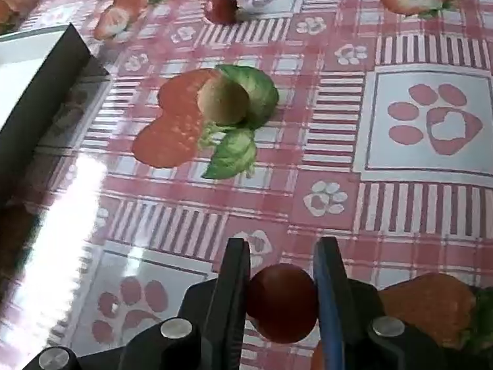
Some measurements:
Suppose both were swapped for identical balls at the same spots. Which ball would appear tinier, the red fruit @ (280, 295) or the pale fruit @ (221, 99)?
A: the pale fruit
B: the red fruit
A
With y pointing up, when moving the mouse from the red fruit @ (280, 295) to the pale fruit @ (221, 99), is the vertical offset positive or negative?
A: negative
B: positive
B
